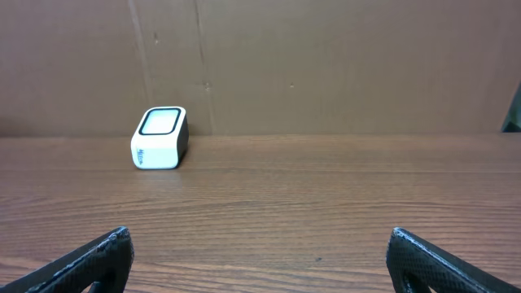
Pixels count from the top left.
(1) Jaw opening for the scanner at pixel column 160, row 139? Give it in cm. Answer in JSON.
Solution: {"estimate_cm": 11}
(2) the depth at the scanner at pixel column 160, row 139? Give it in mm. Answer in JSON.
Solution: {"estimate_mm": 497}
